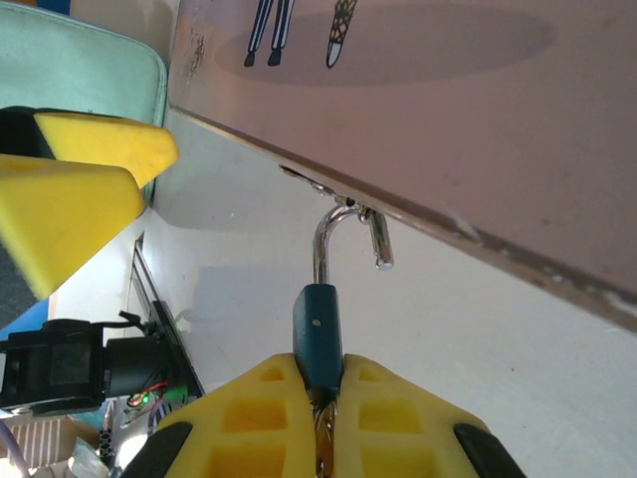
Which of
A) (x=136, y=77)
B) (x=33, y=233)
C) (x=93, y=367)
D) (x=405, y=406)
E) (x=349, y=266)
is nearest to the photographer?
(x=405, y=406)

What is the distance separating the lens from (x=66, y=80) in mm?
498

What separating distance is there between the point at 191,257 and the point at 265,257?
0.594 ft

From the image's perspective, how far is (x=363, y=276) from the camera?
0.183 meters

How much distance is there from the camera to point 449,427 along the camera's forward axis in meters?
0.064

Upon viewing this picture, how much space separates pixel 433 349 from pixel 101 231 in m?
0.120

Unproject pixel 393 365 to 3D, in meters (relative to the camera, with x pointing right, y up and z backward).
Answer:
(0.032, -0.053, -0.163)

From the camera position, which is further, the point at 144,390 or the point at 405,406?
the point at 144,390

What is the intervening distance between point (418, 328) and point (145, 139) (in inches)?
6.01

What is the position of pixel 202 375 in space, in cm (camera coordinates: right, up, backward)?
(-10.8, -13.0, -37.0)

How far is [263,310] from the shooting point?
26.9 cm

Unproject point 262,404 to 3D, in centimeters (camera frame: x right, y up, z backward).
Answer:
(-1.0, -3.0, -7.1)

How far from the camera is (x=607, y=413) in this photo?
3.91 inches

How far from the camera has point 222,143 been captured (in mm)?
359

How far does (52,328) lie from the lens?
383 millimetres

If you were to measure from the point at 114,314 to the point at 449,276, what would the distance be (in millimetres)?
750

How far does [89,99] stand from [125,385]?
0.373 metres

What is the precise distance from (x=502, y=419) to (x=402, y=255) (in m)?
0.068

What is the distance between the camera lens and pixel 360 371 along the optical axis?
0.275ft

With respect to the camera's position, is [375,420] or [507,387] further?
[507,387]

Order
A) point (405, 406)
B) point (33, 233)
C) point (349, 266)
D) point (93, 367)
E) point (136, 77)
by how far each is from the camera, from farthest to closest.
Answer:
point (136, 77) → point (93, 367) → point (349, 266) → point (33, 233) → point (405, 406)

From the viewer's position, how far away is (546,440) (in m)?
0.111
